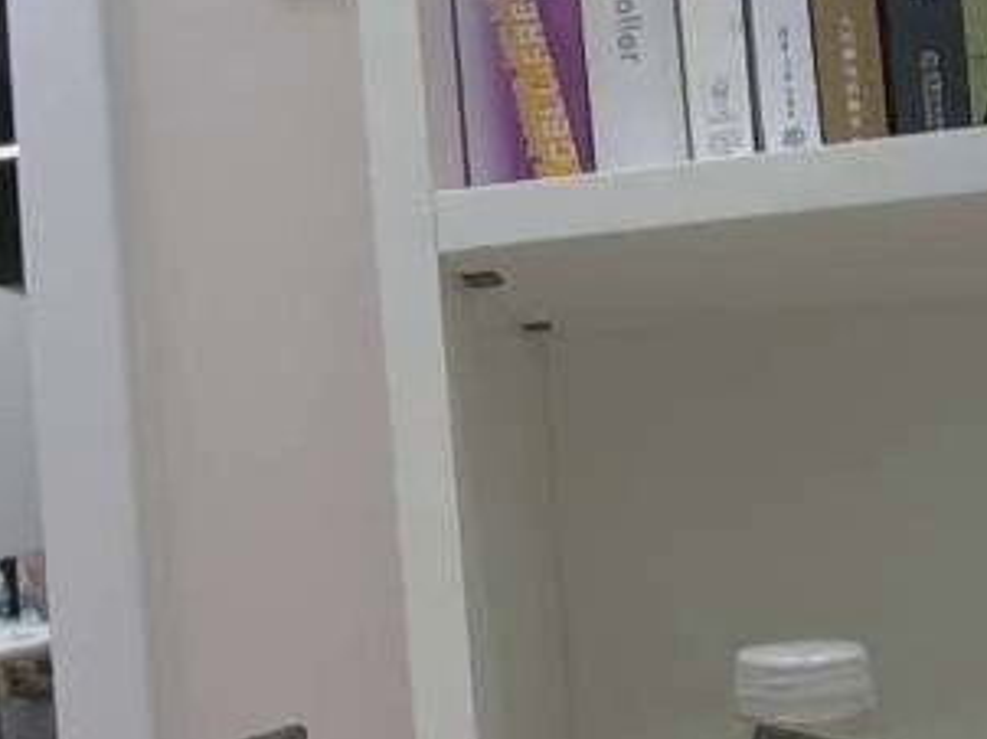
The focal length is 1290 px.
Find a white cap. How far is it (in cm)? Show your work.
Location: (799, 691)
Edge pixels: (733, 685), (874, 685)
Span in pixels = 874 - 733 = 141 px
True span ≈ 4.0 cm
Depth = focal length * true span / span in pixels = 1290 * 4.0 / 141 = 36.6 cm
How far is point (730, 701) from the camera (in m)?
0.589
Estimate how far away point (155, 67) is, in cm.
65.7
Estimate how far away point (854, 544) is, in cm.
57.8
